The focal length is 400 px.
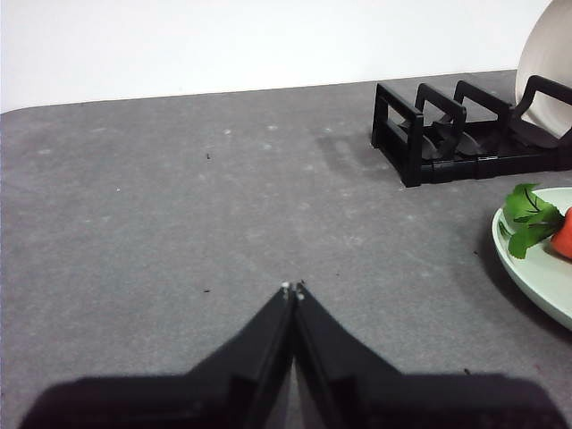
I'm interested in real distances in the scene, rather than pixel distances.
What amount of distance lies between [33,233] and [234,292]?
210 mm

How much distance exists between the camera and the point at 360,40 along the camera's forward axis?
0.742 metres

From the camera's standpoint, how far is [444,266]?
0.324 m

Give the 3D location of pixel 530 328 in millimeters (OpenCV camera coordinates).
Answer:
(157, 75, 270)

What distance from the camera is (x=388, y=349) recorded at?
259 millimetres

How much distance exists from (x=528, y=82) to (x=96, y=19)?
63.7cm

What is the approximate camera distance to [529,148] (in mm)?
480

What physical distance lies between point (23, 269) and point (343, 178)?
31.3cm

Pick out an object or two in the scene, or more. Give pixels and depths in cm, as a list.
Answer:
- plate [536, 269]: 31.3 cm

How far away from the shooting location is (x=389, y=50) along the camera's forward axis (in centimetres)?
76.4

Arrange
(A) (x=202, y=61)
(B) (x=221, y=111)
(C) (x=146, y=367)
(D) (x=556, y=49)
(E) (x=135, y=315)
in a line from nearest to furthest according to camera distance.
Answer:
(C) (x=146, y=367) → (E) (x=135, y=315) → (D) (x=556, y=49) → (B) (x=221, y=111) → (A) (x=202, y=61)

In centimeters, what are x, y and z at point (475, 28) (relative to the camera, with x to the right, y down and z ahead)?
(34.5, -35.4, 77.2)

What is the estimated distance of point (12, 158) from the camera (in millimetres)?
514

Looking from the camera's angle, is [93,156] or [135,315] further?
[93,156]

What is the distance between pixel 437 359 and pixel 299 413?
9.1cm

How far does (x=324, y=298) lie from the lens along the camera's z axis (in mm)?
297

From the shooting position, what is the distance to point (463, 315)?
0.282 meters
